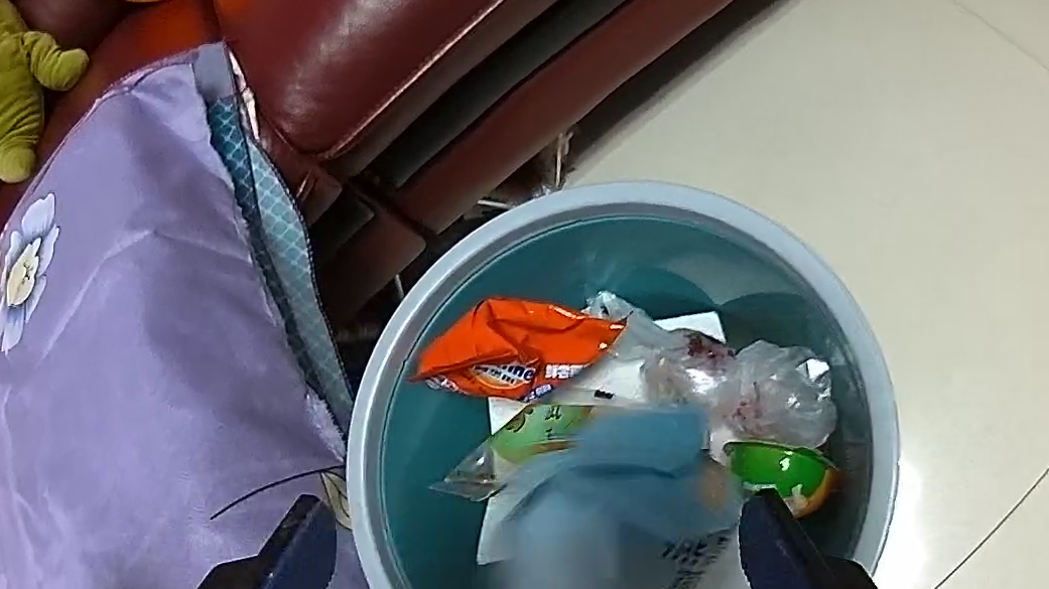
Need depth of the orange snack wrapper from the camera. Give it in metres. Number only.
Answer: 0.28
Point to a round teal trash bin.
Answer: (875,378)
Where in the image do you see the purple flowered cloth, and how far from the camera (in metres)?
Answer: (125,378), 0.27m
